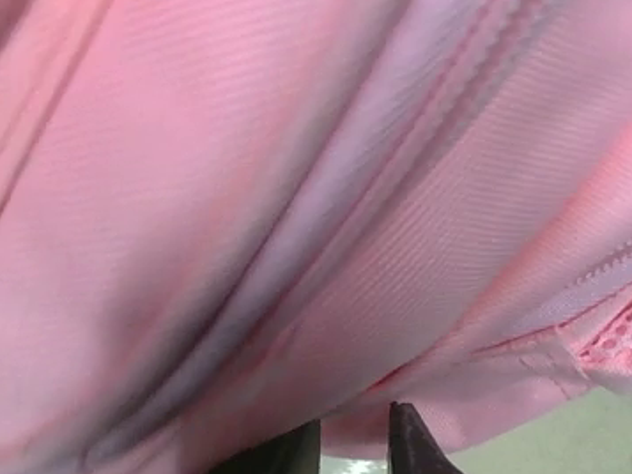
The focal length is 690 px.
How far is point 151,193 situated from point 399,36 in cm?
5.1

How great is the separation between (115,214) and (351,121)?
0.154ft

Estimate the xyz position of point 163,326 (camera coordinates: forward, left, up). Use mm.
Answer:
(122, 26, -16)

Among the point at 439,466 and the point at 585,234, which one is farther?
the point at 585,234

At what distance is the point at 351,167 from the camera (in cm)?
11.0

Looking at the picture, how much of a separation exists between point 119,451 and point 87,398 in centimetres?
1.2

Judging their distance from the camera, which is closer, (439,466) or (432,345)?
(439,466)

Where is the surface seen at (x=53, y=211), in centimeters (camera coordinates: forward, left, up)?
(13.1, 4.7, 0.4)

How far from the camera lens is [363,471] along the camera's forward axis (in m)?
0.250

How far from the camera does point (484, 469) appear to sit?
0.249m

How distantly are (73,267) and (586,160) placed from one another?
0.317 feet

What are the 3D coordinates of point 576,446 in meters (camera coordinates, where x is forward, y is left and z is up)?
(0.246, -0.098, -0.079)

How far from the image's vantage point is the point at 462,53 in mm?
106

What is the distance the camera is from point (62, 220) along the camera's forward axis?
13.0 centimetres

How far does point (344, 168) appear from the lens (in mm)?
109

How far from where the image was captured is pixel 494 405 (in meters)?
0.154

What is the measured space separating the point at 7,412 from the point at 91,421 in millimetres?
17

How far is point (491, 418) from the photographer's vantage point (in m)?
0.155

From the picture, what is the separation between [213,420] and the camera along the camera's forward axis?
0.127 meters

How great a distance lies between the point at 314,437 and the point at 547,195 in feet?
0.206
